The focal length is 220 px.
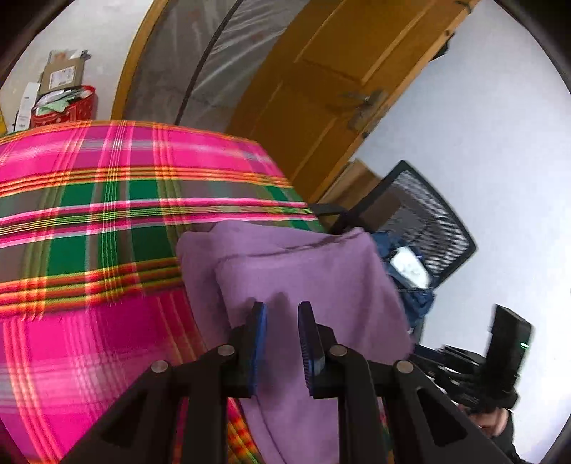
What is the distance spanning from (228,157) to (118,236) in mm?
232

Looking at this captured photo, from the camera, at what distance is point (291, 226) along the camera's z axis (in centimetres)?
28.5

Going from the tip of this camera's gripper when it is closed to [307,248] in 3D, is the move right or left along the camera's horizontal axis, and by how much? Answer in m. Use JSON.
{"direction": "right", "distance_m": 0.022}

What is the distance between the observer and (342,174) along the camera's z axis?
0.963 metres

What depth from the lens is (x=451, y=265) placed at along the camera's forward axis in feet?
1.926

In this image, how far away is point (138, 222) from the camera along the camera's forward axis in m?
0.166

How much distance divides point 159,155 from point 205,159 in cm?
7.0

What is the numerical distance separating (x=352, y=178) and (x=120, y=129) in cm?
90.5

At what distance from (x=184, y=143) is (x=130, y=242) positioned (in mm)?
210

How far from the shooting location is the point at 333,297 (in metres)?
0.190

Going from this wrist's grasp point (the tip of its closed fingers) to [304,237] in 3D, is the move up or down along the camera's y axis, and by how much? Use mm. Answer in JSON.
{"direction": "up", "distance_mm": 48}

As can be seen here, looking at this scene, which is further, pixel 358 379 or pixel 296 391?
pixel 296 391

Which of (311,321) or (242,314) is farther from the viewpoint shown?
(242,314)

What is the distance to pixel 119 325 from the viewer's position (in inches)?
4.31

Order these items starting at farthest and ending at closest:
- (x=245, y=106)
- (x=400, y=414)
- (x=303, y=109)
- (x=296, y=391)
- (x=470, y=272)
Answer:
(x=245, y=106), (x=303, y=109), (x=470, y=272), (x=296, y=391), (x=400, y=414)

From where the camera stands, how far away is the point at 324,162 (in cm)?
74.0

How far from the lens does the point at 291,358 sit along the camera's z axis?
13.7 cm

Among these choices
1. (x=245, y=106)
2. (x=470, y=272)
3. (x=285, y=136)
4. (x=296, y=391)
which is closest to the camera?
(x=296, y=391)

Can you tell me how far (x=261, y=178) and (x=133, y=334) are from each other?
0.922 feet

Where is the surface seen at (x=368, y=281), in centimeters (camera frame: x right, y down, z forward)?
(9.0, 3.2, 21.7)

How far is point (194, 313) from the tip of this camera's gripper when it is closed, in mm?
61

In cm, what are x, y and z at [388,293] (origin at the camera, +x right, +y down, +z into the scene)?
(11.6, 4.8, 21.7)

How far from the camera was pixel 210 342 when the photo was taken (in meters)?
0.131

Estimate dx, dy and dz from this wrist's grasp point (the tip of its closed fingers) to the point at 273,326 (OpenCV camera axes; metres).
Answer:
(-0.006, 0.016, 0.009)

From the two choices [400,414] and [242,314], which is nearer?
[400,414]

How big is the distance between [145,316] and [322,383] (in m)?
0.124

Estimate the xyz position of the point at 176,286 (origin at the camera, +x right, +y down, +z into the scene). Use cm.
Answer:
(-8.2, 2.8, 15.3)
